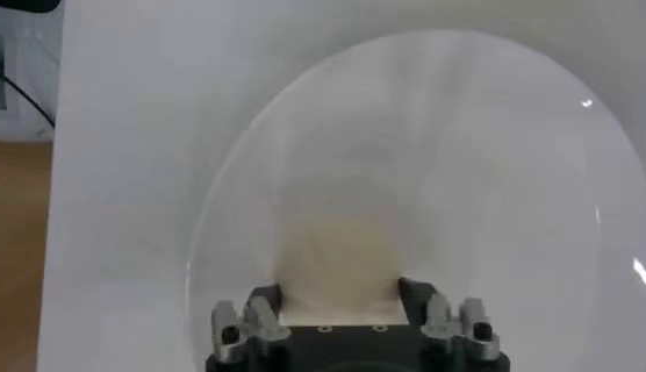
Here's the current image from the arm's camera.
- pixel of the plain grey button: not visible
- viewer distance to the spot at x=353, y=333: 159 mm
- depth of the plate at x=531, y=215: 259 mm
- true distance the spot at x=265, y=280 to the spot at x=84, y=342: 110 mm
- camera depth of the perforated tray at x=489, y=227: not in the image
